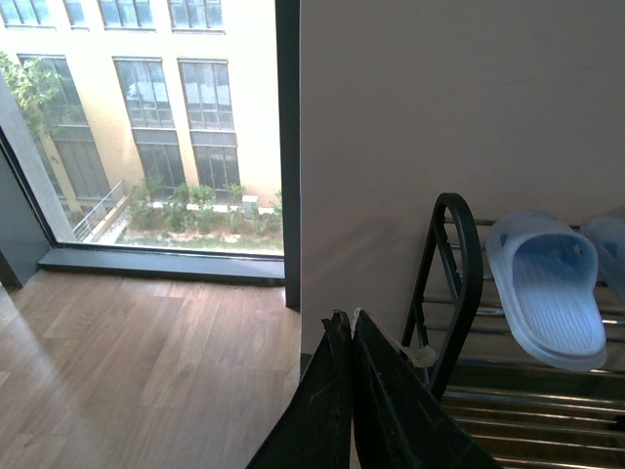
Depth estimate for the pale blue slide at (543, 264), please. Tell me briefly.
The z-distance from the camera to the pale blue slide at (543, 264) is 16.6 in.

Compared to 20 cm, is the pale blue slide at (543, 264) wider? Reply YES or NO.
NO

